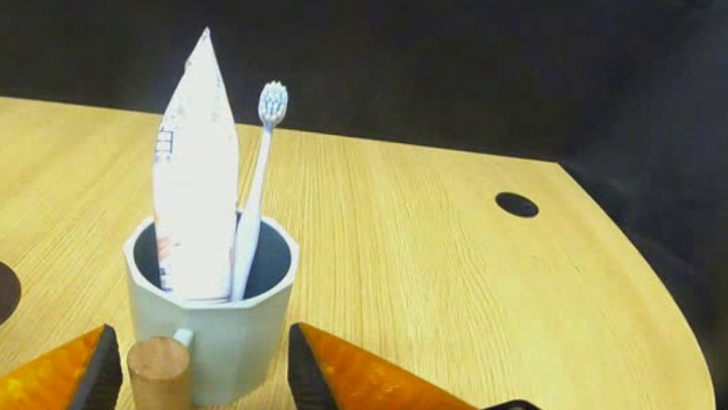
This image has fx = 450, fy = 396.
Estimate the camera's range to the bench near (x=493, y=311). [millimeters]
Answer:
353 mm
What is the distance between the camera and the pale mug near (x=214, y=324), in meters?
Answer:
0.169 m
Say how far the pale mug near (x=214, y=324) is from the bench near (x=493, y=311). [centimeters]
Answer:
25.8 cm
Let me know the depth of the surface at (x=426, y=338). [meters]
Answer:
0.313 m
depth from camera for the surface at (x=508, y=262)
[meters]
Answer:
0.418 m
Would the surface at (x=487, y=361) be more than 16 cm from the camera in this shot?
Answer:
Yep
